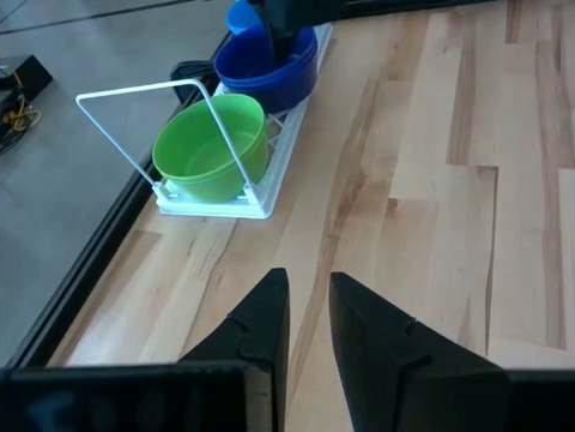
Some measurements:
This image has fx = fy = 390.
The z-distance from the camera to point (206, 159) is 44.1 centimetres.
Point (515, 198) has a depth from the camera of 32.0 centimetres.
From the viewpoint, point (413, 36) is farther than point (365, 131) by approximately 7.7 centimetres.
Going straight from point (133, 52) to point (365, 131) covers 293.4 centimetres.
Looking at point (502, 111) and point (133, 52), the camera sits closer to point (502, 111).
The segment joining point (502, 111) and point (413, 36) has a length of 17.5 centimetres.
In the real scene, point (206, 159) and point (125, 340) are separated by 20.9 centimetres, point to point.
